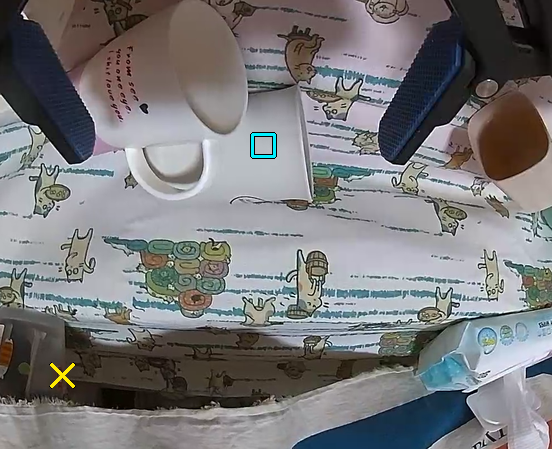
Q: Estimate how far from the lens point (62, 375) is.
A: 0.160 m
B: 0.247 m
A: B: 0.247 m
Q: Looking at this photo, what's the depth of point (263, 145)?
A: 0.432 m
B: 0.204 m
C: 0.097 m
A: B: 0.204 m
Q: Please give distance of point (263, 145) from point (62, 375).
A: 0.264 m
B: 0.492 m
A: A: 0.264 m
